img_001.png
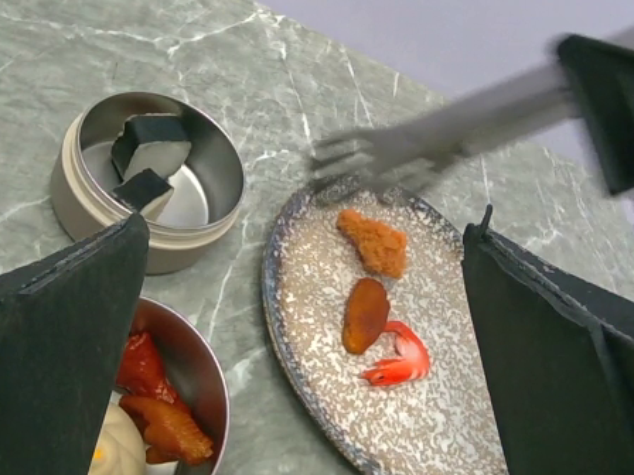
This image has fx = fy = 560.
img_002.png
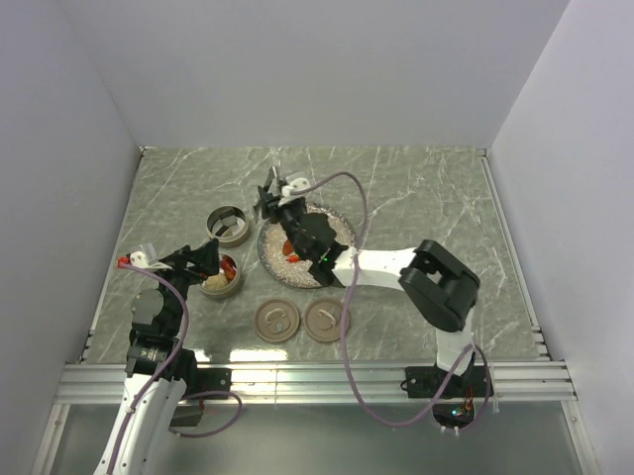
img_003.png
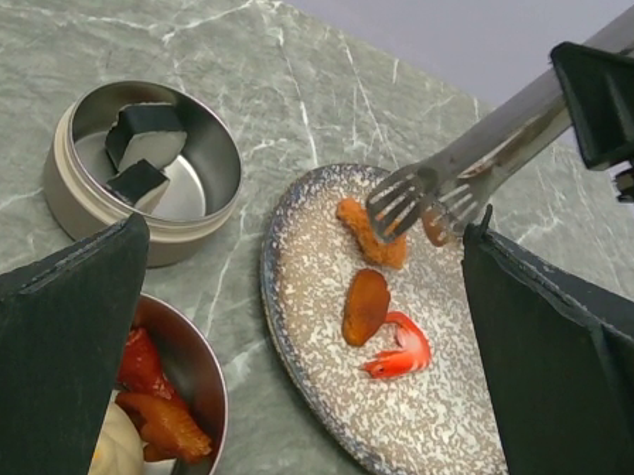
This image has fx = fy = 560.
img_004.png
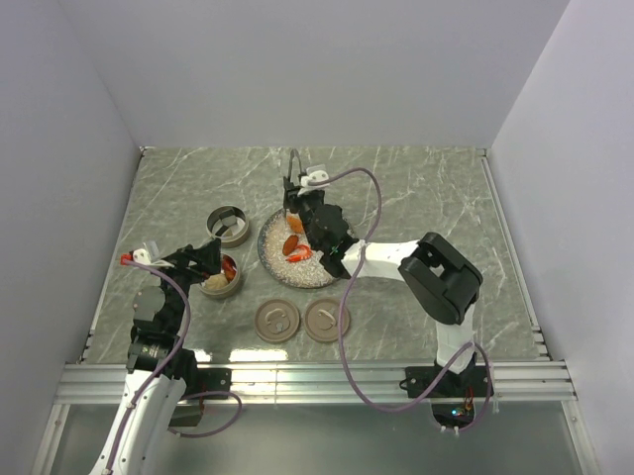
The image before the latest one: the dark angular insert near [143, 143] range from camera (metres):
0.35
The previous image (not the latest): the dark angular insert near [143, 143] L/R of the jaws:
left
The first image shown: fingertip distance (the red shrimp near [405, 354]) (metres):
0.30
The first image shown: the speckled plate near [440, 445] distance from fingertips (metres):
0.31
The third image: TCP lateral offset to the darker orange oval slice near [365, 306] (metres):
0.03 right
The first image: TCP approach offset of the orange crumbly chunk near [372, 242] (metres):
0.16
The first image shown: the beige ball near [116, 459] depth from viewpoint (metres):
0.24
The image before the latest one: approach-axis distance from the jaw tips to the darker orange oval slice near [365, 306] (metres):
0.10
